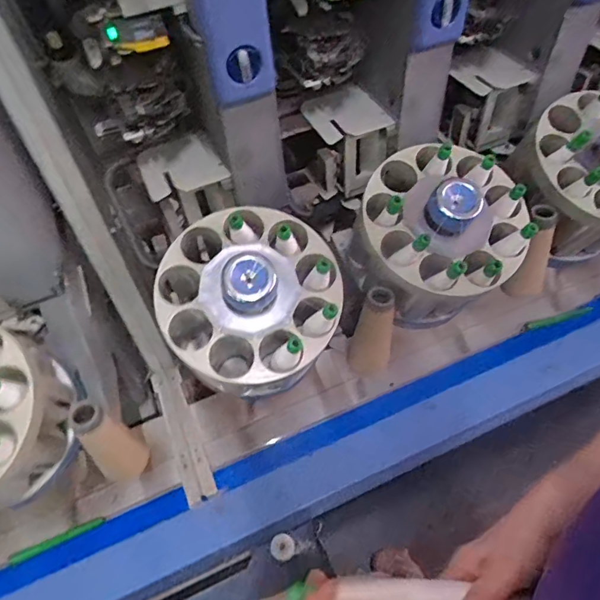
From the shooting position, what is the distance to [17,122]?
2.498 feet

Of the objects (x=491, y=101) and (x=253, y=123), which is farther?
(x=491, y=101)

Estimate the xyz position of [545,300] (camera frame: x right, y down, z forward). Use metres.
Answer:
(0.759, 0.003, 1.471)

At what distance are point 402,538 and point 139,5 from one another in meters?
1.357

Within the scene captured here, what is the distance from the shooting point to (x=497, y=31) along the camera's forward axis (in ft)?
3.445

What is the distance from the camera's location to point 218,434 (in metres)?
1.213

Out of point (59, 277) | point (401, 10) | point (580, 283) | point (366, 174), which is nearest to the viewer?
point (401, 10)

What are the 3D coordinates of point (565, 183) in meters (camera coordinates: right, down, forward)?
(0.431, -0.189, 0.772)

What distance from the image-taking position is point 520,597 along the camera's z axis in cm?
35.9

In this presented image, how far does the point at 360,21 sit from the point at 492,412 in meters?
0.887

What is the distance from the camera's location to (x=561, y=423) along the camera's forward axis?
1204 millimetres

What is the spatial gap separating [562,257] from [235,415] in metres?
0.829

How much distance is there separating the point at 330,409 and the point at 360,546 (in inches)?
15.90

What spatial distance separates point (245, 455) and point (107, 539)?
14.09 inches

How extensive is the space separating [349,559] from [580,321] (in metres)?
0.893

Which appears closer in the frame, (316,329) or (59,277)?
(316,329)

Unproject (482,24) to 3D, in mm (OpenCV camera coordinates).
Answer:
(412, -623, 1074)

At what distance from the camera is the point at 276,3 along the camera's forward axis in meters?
0.759

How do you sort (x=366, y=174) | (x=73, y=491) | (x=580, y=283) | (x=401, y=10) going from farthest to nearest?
(x=580, y=283), (x=73, y=491), (x=366, y=174), (x=401, y=10)

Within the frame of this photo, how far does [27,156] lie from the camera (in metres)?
0.809

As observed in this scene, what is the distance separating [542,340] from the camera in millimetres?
1228

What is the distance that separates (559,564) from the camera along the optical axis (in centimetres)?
33.8

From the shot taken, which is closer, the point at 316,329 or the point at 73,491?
the point at 316,329
